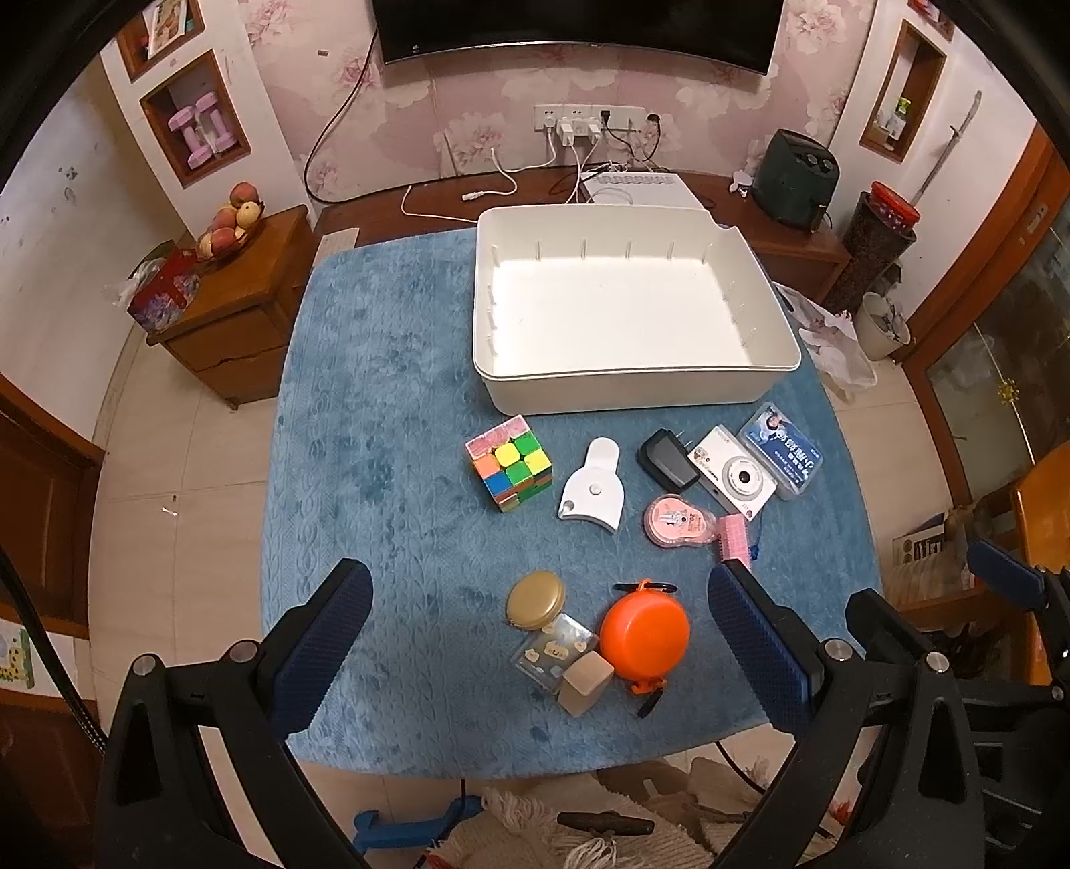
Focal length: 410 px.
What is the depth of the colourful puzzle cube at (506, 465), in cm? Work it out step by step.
Real size ≈ 5.4 cm
Opposite edges: (483, 479), (540, 445)
Size in pixels = √((540 - 483)² + (479 - 445)²) = 66 px
Distance from the camera = focal length · real size / size in pixels = 410 · 5.4 / 66 = 33.5 cm
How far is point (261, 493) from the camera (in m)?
1.058
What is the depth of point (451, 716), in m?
0.295
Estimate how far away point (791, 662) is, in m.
0.065
